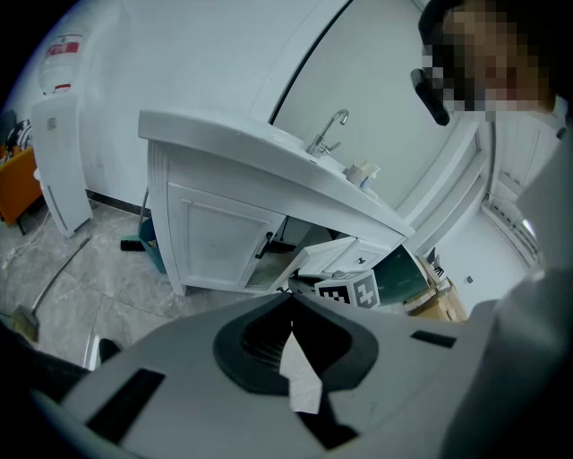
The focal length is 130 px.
Q1. Guess how far the spot at pixel x=384, y=172 is from the lens.
[a] 0.99 meters
[b] 0.51 meters
A1. a

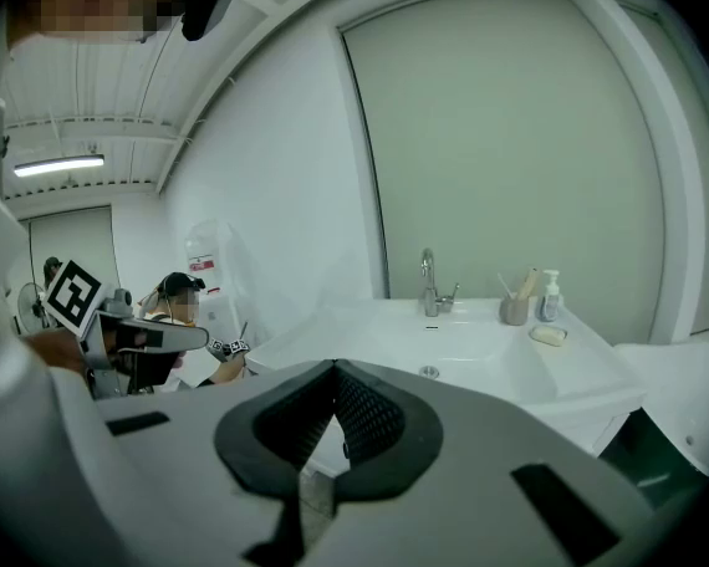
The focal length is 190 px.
Q2. Guess how far the spot at pixel x=382, y=208 is from the lens.
[a] 0.40 meters
[b] 0.88 meters
A2. b

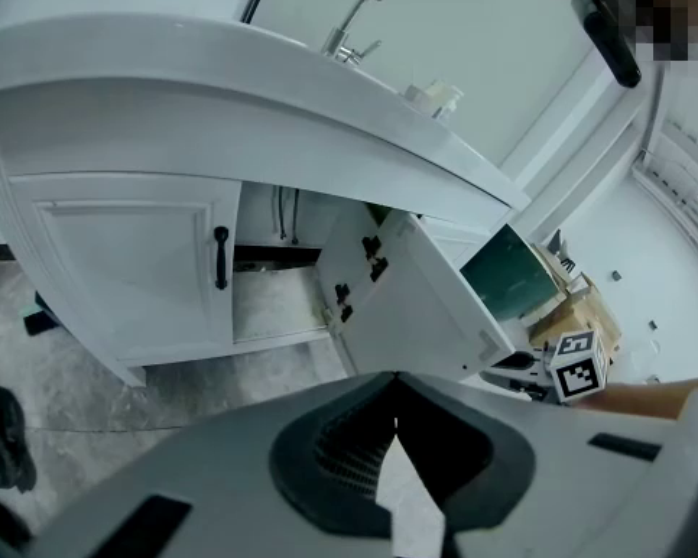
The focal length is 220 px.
Q3. Guess how far the spot at pixel x=237, y=168 is from the lens.
[a] 0.45 meters
[b] 0.31 meters
[c] 0.21 meters
A3. c

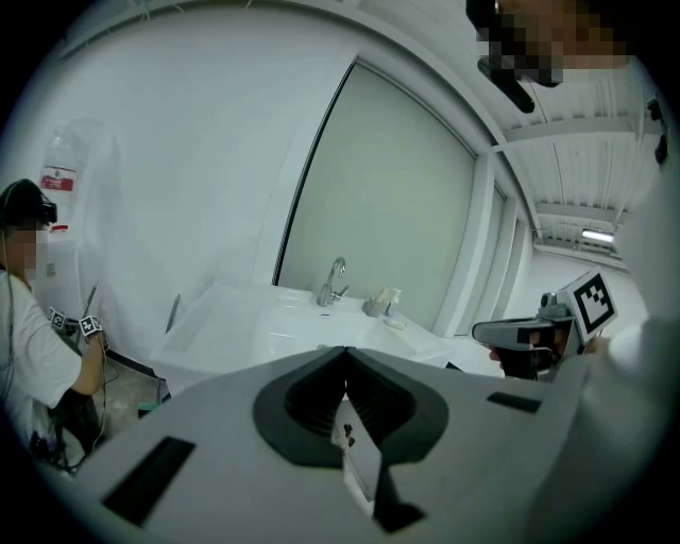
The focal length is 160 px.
Q4. Guess how far the spot at pixel x=277, y=371 is from the lens.
[a] 0.15 meters
[b] 0.07 meters
A4. b

